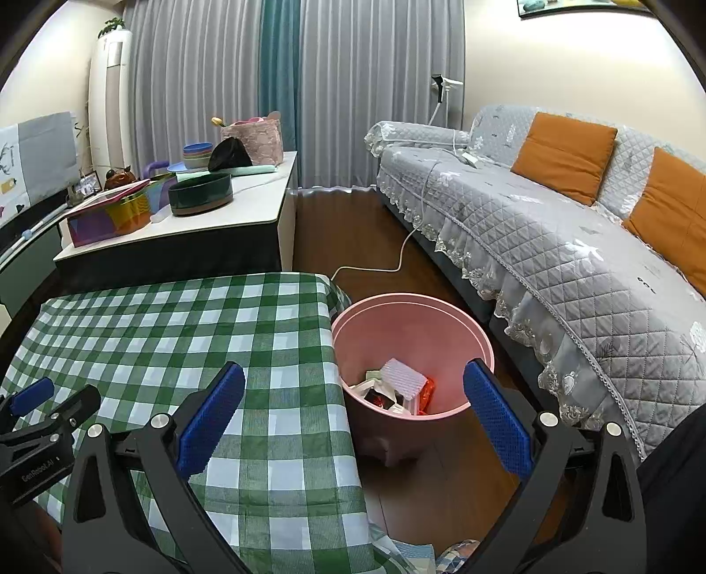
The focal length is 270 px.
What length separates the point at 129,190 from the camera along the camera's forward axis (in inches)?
14.84

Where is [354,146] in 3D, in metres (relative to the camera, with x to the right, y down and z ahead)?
(0.014, -1.174, 1.998)

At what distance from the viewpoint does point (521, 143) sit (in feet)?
3.698

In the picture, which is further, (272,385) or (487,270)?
(487,270)

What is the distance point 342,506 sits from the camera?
0.171 m

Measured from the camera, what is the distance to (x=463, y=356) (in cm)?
43.1

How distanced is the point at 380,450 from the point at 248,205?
0.519 meters

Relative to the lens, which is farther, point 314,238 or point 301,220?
point 301,220

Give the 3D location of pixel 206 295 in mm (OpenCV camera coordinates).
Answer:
(-242, 8, 403)

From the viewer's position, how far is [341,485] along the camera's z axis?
0.188m

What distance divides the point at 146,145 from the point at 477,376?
265.6cm

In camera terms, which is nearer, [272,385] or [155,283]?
[272,385]

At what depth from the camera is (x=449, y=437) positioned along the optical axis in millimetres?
505

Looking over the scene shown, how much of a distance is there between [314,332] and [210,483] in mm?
224

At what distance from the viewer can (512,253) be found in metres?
0.557

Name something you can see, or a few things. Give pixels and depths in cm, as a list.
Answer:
- round pink plastic bin (479,336): 39.3 cm
- collected trash (399,387): 48.9 cm

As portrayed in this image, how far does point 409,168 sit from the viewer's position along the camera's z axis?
3.724ft

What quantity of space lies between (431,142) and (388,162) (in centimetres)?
41.8
